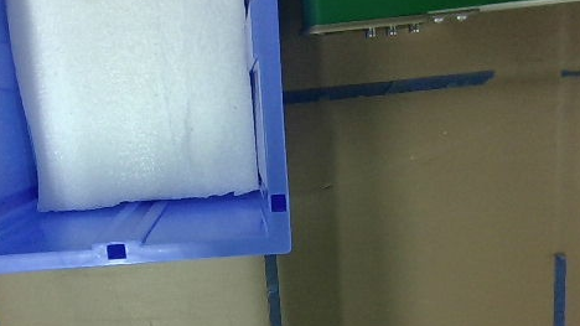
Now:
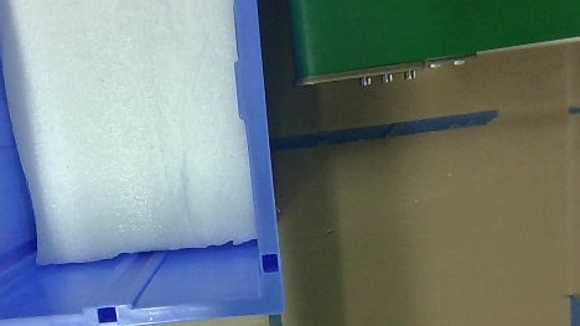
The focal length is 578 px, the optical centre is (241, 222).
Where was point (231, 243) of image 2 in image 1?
[232, 194]
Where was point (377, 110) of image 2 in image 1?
[377, 67]
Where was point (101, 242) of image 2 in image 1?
[103, 189]
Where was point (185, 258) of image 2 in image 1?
[187, 206]
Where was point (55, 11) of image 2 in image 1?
out of view
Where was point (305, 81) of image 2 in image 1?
[312, 30]
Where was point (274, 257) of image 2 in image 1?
[283, 197]
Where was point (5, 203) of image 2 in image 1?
[9, 147]
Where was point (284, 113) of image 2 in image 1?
[287, 67]
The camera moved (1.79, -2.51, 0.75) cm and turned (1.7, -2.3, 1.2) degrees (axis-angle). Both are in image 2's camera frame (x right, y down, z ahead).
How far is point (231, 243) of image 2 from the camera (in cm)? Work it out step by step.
In image 1: (232, 194)
Lens distortion: small
With the camera's turn undone = (232, 194) rotated by (-1.7, 2.3, -1.2) degrees = (255, 211)
Disparity in y = 211 - 243 = -32 px
Pixels from centre = 211 - 222 = -11 px
Depth = (focal length × move down - pixels from centre × move ahead) / disparity = (578 × (-2.51) - (-11) × 0.75) / (-32) = (-1450.78 - (-8.25)) / (-32) = -1442.53 / (-32) = 45.1 cm
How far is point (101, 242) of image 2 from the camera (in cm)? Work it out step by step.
In image 1: (103, 189)
Lens distortion: small
With the camera's turn undone = (103, 189) rotated by (-1.7, 2.3, -1.2) degrees = (127, 209)
Disparity in y = 209 - 242 = -33 px
Pixels from centre = 209 - 222 = -13 px
Depth = (focal length × move down - pixels from centre × move ahead) / disparity = (578 × (-2.51) - (-13) × 0.75) / (-33) = (-1450.78 - (-9.75)) / (-33) = -1441.03 / (-33) = 43.7 cm
